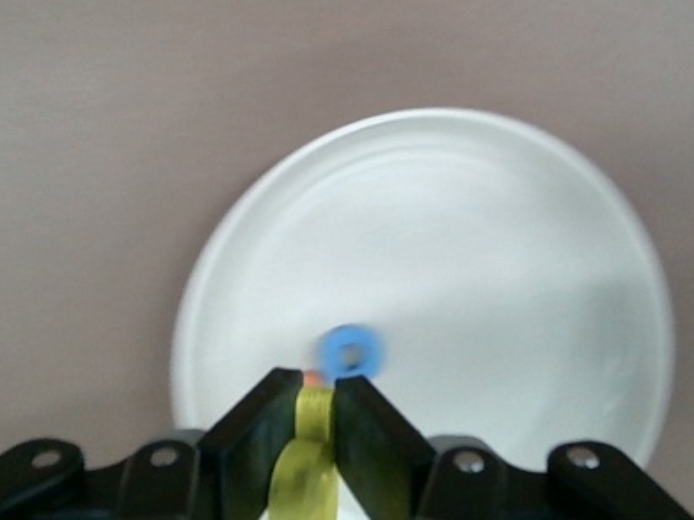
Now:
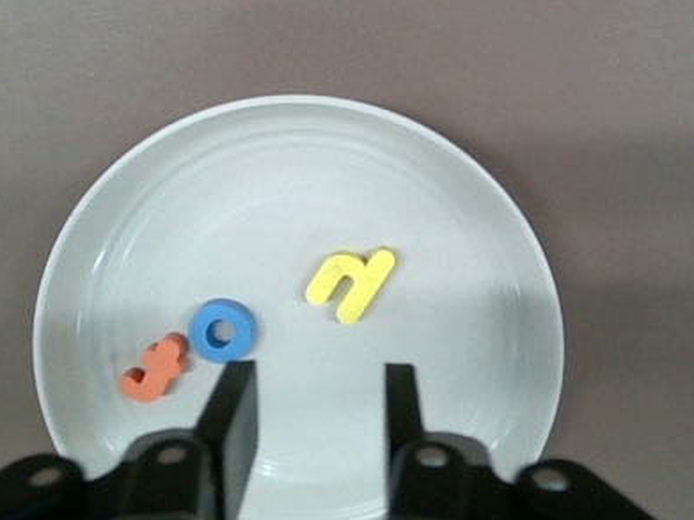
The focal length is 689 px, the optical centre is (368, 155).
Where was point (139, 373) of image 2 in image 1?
hidden
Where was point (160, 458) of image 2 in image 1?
on the gripper
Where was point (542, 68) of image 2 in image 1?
[586, 62]
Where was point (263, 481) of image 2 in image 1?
hidden
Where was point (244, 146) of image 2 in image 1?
[347, 174]
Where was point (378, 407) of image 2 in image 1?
[506, 402]
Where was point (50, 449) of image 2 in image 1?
hidden
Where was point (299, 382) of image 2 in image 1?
[429, 395]
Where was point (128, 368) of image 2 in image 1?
hidden
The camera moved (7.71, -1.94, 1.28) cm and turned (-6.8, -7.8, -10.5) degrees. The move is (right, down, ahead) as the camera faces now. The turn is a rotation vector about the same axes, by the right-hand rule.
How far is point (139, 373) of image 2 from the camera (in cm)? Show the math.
Match in image 1: hidden, so can't triangulate
Depth ≈ 27.5 cm
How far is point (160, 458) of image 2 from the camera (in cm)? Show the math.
Match in image 1: it moves with the camera, so can't triangulate
Depth ≈ 11.6 cm
